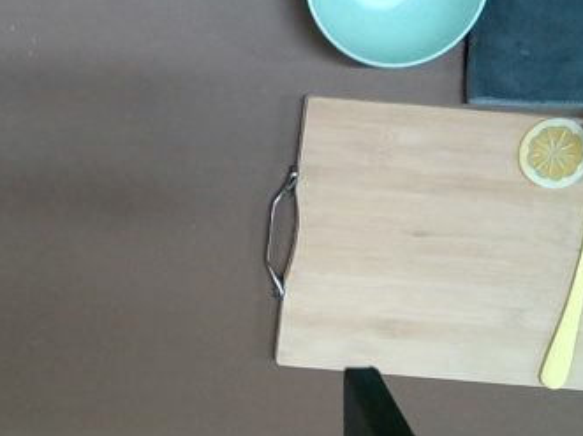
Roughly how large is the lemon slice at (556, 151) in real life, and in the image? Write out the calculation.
True size ≈ 5.8 cm
Edge pixels: (529, 178), (582, 126)
Apparent size = √((582 - 529)² + (178 - 126)²) = 74 px
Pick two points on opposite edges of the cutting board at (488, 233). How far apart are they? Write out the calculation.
True size ≈ 23.6 cm
Edge pixels: (476, 379), (499, 111)
Apparent size = √((499 - 476)² + (379 - 111)²) = 269 px
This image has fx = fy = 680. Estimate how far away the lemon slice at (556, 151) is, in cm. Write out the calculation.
Depth = focal length · true size / apparent size = 680 · 5.8 / 74 = 53.3 cm
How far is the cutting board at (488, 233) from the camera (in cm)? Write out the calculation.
Depth = focal length · true size / apparent size = 680 · 23.6 / 269 = 59.7 cm
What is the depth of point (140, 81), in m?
0.556
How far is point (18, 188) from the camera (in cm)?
57.4
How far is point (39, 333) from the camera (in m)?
0.599
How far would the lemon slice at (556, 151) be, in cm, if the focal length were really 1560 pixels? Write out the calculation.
Depth = focal length · true size / apparent size = 1560 · 5.8 / 74 = 122.3 cm
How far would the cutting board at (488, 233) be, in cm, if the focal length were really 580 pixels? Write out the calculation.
Depth = focal length · true size / apparent size = 580 · 23.6 / 269 = 50.9 cm
